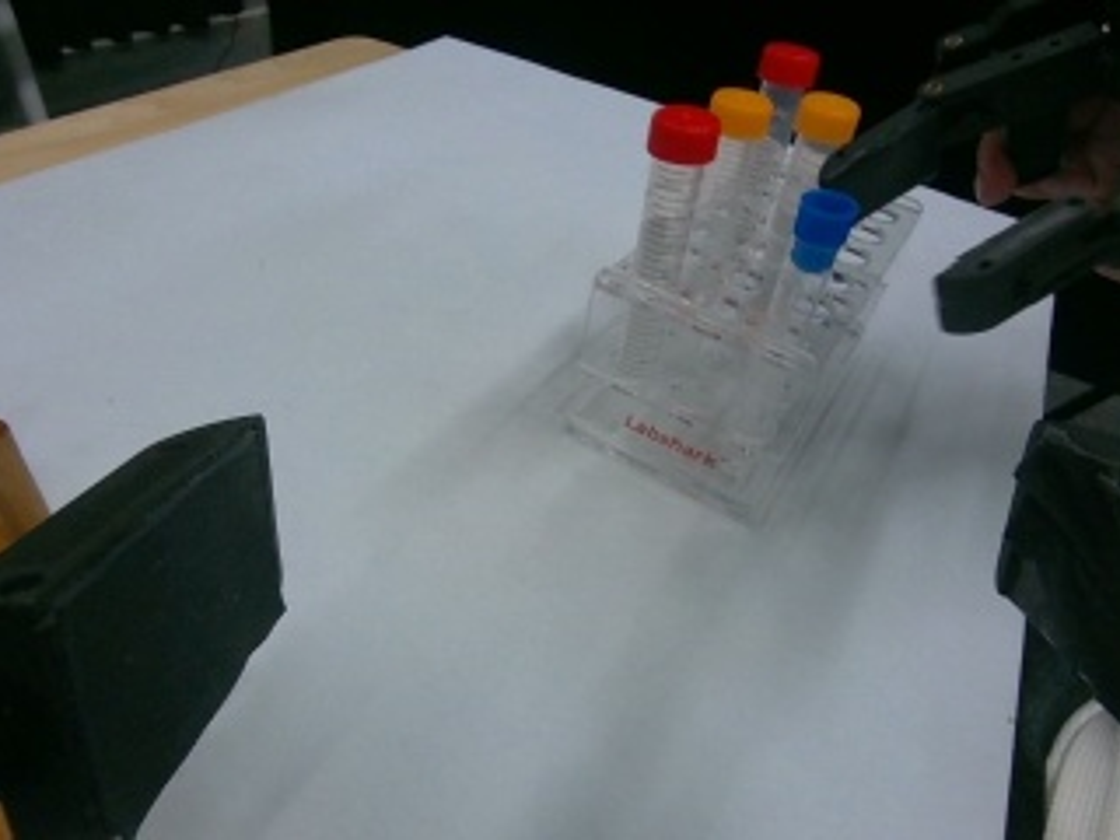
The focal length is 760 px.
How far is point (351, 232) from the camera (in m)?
0.39
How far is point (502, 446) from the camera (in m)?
0.29
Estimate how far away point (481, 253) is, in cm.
39.4
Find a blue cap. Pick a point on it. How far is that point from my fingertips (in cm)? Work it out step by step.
Where the fingertips would meet: at (631, 471), depth ≈ 11.4 cm
Blue cap: at (827, 218), depth ≈ 20.9 cm
Ahead = object depth − fingertip depth = 20.9 − 11.4 = 9.5 cm
Right of the fingertips ≈ 6.2 cm
Down from the fingertips ≈ -6.3 cm
Straight-line distance = √(ahead² + right² + down²) = √(9.5² + 6.2² + (-6.3)²) = 13.0 cm
